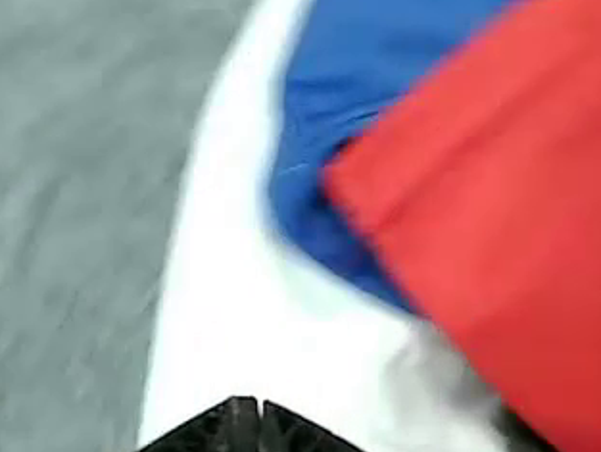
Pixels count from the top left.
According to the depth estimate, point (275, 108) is 23.7 cm from the camera.
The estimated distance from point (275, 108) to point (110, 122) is 4.4 cm.
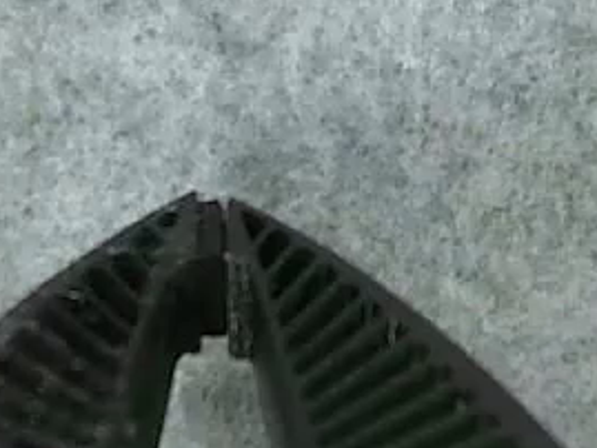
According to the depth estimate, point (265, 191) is 13.8 cm from the camera.
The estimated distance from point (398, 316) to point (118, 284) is 3.1 cm.
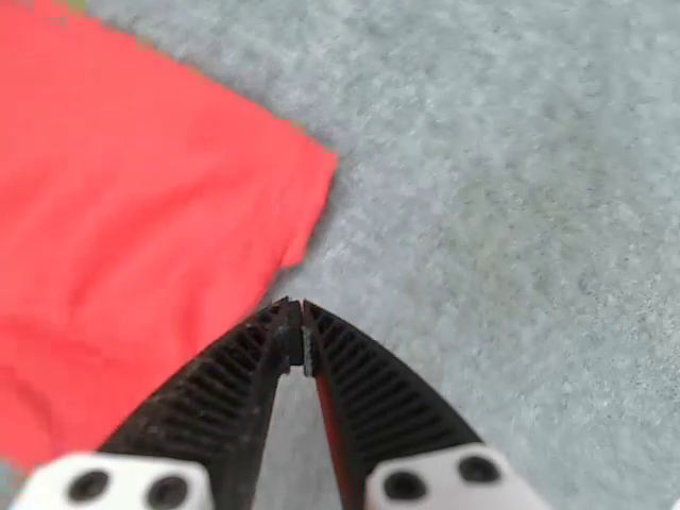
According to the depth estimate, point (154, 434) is 8.6 cm from the camera.
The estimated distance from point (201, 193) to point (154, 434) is 15.0 cm.
